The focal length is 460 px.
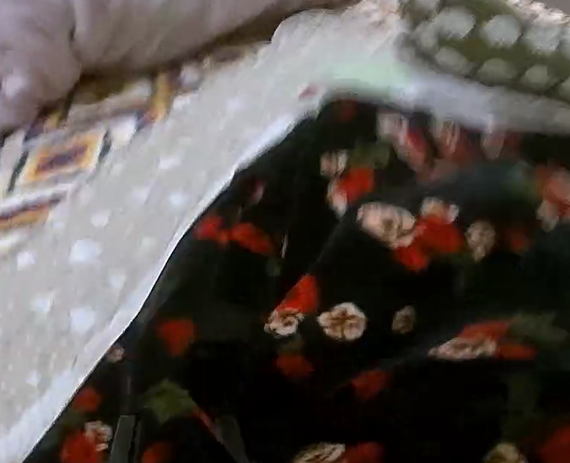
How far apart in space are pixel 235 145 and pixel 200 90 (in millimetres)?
108

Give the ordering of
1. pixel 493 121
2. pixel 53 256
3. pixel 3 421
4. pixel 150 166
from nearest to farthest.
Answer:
pixel 3 421 < pixel 53 256 < pixel 150 166 < pixel 493 121

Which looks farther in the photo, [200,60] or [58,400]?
[200,60]

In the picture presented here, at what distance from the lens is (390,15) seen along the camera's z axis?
712mm

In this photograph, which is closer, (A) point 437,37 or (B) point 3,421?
(B) point 3,421

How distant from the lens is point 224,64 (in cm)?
49.2

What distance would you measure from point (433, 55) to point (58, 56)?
0.39 m

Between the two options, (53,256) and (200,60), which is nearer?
(53,256)

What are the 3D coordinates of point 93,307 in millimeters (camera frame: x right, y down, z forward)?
(-102, 40, 225)

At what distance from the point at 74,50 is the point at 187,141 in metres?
0.16

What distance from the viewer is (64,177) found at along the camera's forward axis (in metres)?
0.32

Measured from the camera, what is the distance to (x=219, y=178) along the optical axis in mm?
312

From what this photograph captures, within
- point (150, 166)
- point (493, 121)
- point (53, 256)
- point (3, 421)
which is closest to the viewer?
point (3, 421)

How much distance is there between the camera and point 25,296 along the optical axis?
8.94 inches

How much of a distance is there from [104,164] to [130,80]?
18.2 cm

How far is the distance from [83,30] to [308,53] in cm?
25.3

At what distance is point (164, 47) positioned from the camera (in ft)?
1.54

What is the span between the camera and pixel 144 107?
16.09 inches

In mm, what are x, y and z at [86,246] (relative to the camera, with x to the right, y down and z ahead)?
(-120, 7, 258)

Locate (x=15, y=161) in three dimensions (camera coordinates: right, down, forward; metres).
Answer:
(-0.224, -0.068, 0.338)

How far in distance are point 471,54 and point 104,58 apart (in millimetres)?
388

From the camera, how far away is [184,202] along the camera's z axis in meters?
0.29

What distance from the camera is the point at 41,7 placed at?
317 millimetres
